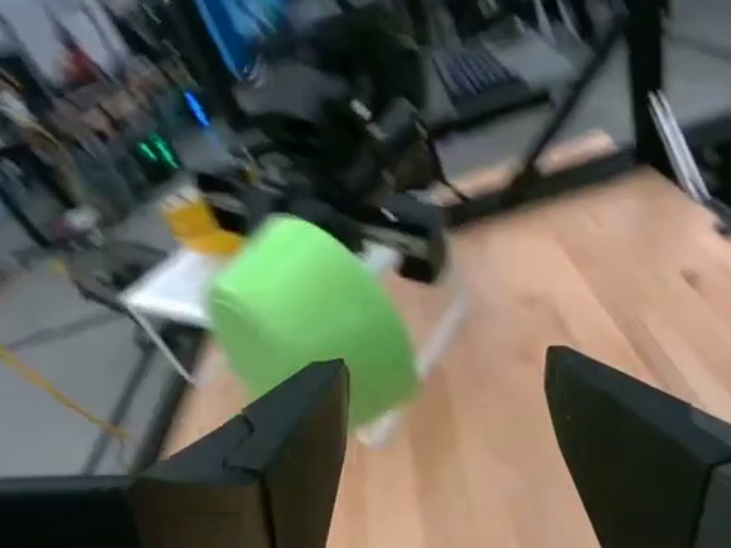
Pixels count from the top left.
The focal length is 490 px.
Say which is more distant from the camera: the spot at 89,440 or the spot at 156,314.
The spot at 89,440.

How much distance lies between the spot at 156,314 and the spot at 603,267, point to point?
52.6 cm.

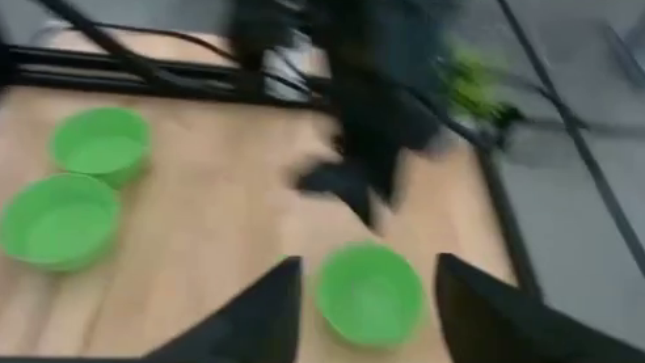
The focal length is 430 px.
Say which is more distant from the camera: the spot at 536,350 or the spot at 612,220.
The spot at 612,220.

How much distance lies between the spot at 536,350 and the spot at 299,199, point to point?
52.5 cm.

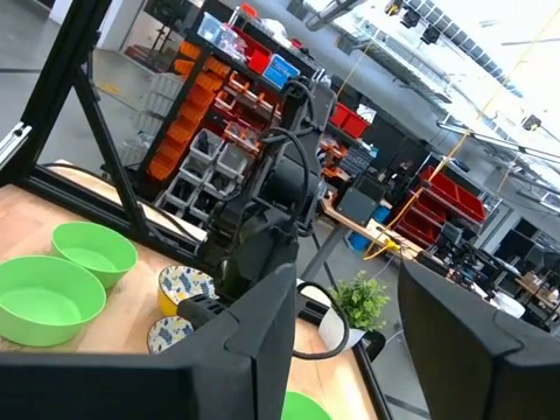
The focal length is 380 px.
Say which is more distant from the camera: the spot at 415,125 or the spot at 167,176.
The spot at 415,125.

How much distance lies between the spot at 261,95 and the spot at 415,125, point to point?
333.1 cm.

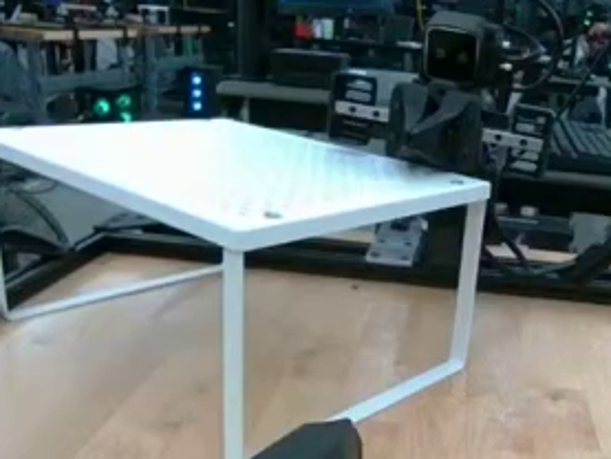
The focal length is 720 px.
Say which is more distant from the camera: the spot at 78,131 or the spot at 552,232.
The spot at 552,232.

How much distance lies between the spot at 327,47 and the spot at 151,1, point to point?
371.3 cm.

